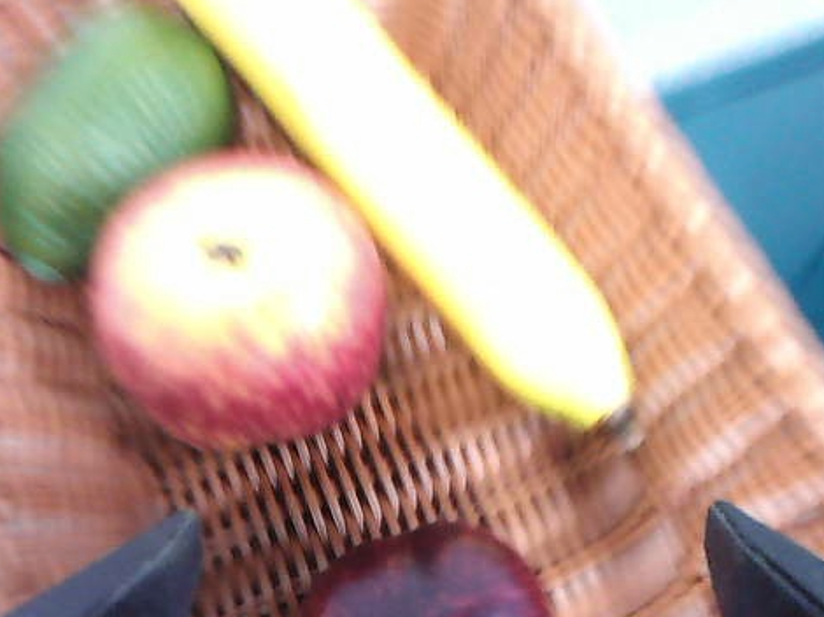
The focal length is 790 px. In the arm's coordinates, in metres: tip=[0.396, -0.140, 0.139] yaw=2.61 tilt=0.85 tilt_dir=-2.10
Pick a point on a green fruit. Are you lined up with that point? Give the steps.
Green fruit: at (107, 134)
Going straight down, the gripper lands at: (463, 586)
Error right in the picture ≈ -0.091 m
Error up in the picture ≈ 0.113 m
Picture right, in the arm's axes = (cos(yaw), sin(yaw)) = (cos(2.61), sin(2.61)) = (-0.862, 0.507)
Picture up, in the arm's axes = (-sin(yaw), cos(yaw)) = (-0.507, -0.862)
Move = error right × picture right + error up × picture up = -0.091 × (-0.862, 0.507) + 0.113 × (-0.507, -0.862) = (0.021, -0.144) m
Goal = tip + move = (0.396, -0.140) + (0.021, -0.144) = (0.417, -0.284) m
Distance to move = √(0.021² + (-0.144)²) = 0.146 m
Lined up (within 0.02 m)? 0.146 ≥ 0.02, so no
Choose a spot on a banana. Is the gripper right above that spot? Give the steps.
Banana: at (393, 179)
Going straight down, the gripper lands at: (463, 586)
Error right in the picture ≈ -0.018 m
Error up in the picture ≈ 0.107 m
Picture right, in the arm's axes = (cos(yaw), sin(yaw)) = (cos(2.61), sin(2.61)) = (-0.862, 0.507)
Picture up, in the arm's axes = (-sin(yaw), cos(yaw)) = (-0.507, -0.862)
Move = error right × picture right + error up × picture up = -0.018 × (-0.862, 0.507) + 0.107 × (-0.507, -0.862) = (-0.039, -0.101) m
Goal = tip + move = (0.396, -0.140) + (-0.039, -0.101) = (0.357, -0.241) m
Distance to move = √((-0.039)² + (-0.101)²) = 0.108 m
Lined up (within 0.02 m)? 0.108 ≥ 0.02, so no
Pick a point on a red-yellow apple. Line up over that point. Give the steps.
Red-yellow apple: at (237, 295)
Going straight down, the gripper lands at: (463, 586)
Error right in the picture ≈ -0.048 m
Error up in the picture ≈ 0.059 m
Picture right, in the arm's axes = (cos(yaw), sin(yaw)) = (cos(2.61), sin(2.61)) = (-0.862, 0.507)
Picture up, in the arm's axes = (-sin(yaw), cos(yaw)) = (-0.507, -0.862)
Move = error right × picture right + error up × picture up = -0.048 × (-0.862, 0.507) + 0.059 × (-0.507, -0.862) = (0.011, -0.075) m
Goal = tip + move = (0.396, -0.140) + (0.011, -0.075) = (0.407, -0.215) m
Distance to move = √(0.011² + (-0.075)²) = 0.076 m
Lined up to begin with (within 0.02 m)? 0.076 ≥ 0.02, so no
